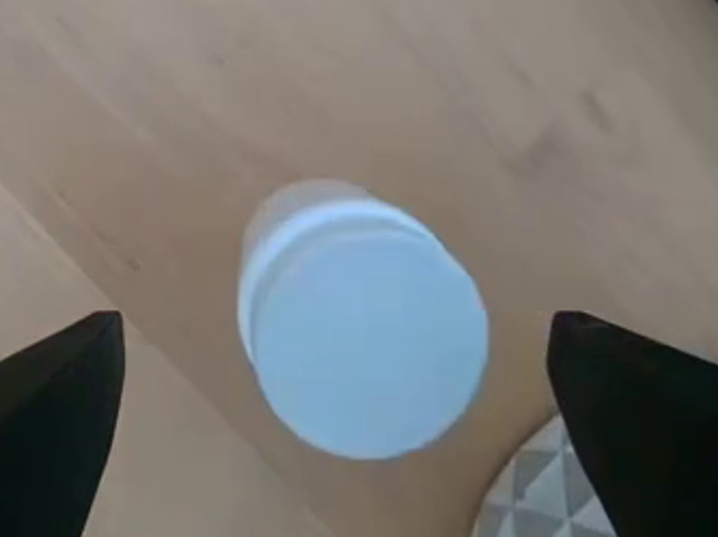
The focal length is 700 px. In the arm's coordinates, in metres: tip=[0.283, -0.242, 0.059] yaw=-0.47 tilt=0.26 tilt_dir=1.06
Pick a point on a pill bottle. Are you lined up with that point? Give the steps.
Pill bottle: at (361, 322)
Going straight down, the gripper lands at: (334, 336)
Error right in the picture ≈ 0.003 m
Error up in the picture ≈ 0.005 m
Picture right, in the arm's axes = (cos(yaw), sin(yaw)) = (cos(-0.47), sin(-0.47)) = (0.892, -0.453)
Picture up, in the arm's axes = (-sin(yaw), cos(yaw)) = (0.453, 0.892)
Move = error right × picture right + error up × picture up = 0.003 × (0.892, -0.453) + 0.005 × (0.453, 0.892) = (0.005, 0.003) m
New position = tip + move = (0.283, -0.242) + (0.005, 0.003) = (0.288, -0.239) m
Distance to move = √(0.005² + 0.003²) = 0.006 m
Lined up (within 0.02 m)? 0.006 < 0.02, so yes
